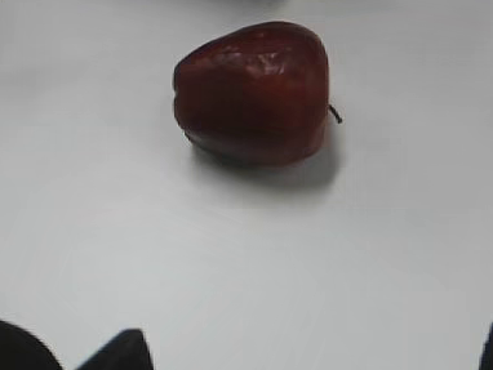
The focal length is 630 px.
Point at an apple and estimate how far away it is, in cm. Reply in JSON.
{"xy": [254, 90], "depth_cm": 27.7}
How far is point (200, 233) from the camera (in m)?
0.312
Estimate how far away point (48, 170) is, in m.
0.315
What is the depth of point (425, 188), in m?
0.336
